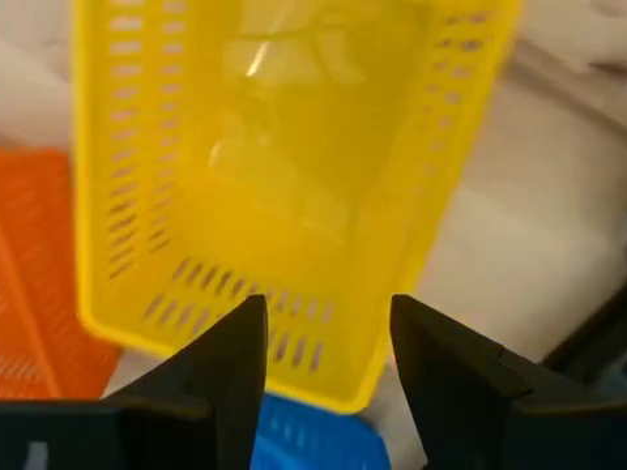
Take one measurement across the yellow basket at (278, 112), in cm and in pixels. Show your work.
Actual size ≈ 11.6 cm
Edges: (77, 206), (444, 206)
Apparent size = 444 − 77 = 367 px
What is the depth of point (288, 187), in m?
0.185
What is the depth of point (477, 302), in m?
0.191
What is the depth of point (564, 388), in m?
0.061
